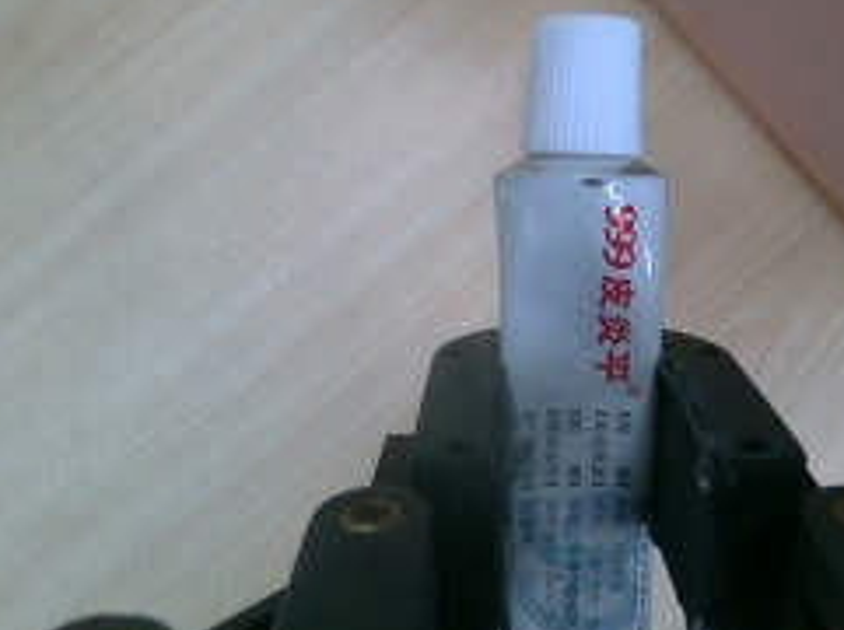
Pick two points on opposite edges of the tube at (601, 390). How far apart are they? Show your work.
True size ≈ 1.7 cm
Opposite edges: (512, 389), (652, 392)
Apparent size = sqrt((652 - 512)^2 + (392 - 389)^2) = 140 px
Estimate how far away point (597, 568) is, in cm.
9.1
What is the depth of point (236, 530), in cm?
16.9
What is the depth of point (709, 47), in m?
0.19
